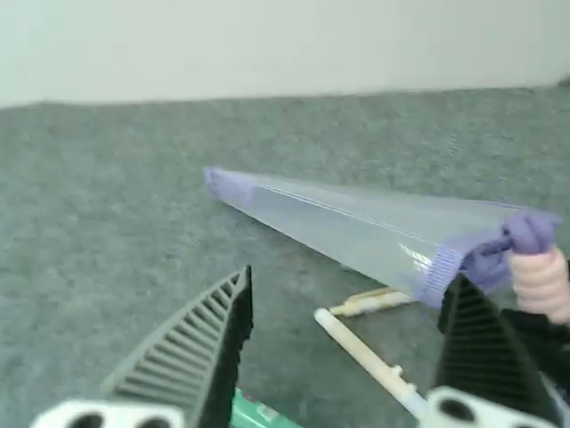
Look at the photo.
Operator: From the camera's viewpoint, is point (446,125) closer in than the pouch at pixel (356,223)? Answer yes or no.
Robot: no
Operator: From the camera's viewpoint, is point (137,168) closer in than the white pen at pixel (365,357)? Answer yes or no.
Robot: no
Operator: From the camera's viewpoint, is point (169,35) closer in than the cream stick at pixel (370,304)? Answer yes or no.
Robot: no
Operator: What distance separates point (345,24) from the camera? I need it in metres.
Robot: Depth: 0.450 m.
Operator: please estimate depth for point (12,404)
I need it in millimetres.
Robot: Approximately 231 mm.
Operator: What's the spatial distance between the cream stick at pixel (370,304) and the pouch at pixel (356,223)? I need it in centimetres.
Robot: ~11.9 cm
